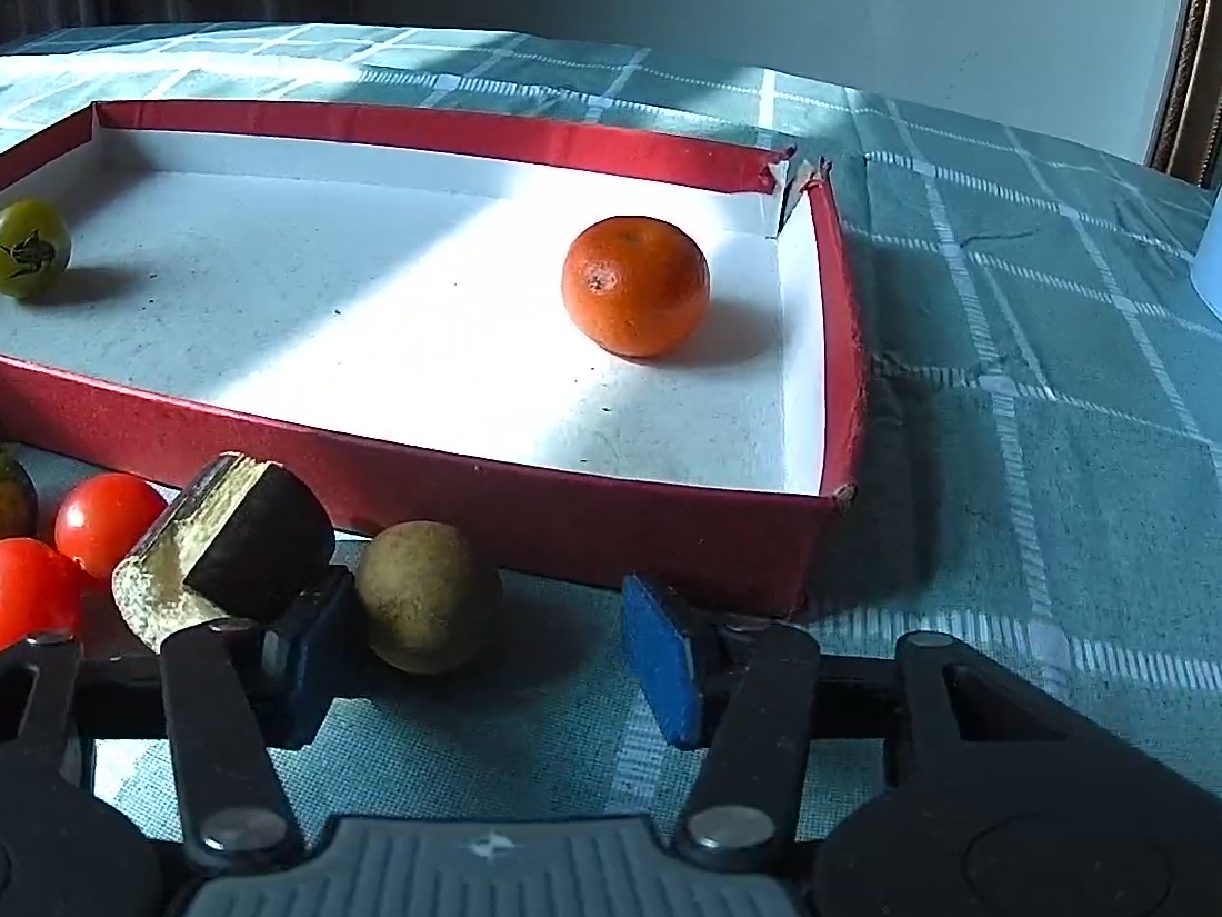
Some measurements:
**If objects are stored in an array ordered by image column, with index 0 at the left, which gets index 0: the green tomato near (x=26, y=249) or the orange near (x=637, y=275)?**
the green tomato

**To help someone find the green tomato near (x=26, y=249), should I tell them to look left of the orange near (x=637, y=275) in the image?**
yes

